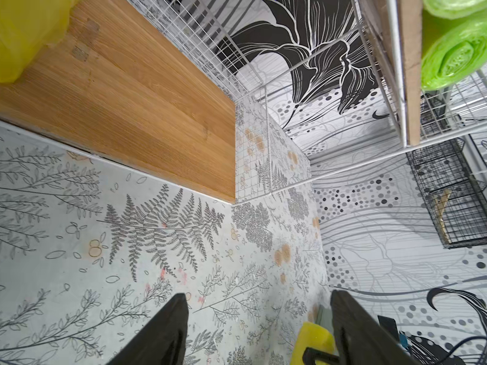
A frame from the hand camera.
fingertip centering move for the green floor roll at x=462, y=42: 12.1 cm to the right, 10.3 cm up
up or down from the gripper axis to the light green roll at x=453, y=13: up
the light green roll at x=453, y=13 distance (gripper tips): 16.6 cm
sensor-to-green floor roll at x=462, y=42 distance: 12.2 cm
